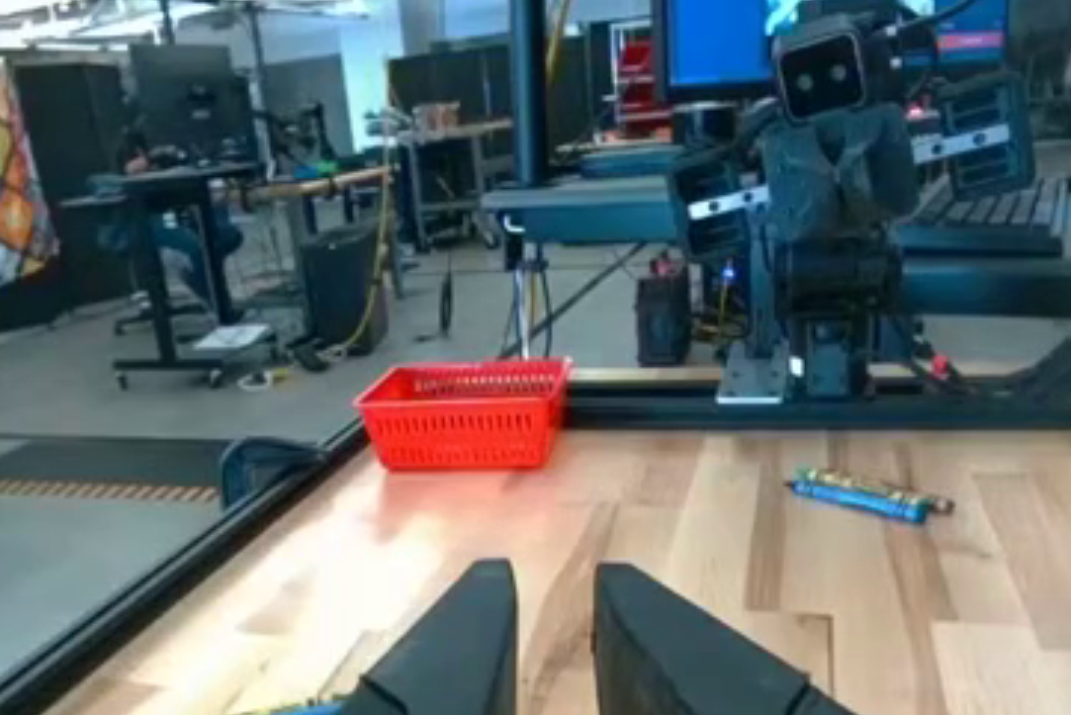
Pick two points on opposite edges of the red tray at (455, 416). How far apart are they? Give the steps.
Actual size: about 14.7 cm
Edges: (363, 418), (562, 413)
Apparent size = sqrt((562 - 363)^2 + (418 - 413)^2) = 199 px
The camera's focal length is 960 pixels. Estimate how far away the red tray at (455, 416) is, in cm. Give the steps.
Distance = focal length * actual size / apparent size = 960 * 14.7 / 199 = 70.9 cm
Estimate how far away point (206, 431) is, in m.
3.680
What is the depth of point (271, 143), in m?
4.832
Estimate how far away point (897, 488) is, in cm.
58.6
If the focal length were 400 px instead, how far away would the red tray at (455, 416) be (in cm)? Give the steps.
Distance = focal length * actual size / apparent size = 400 * 14.7 / 199 = 29.5 cm
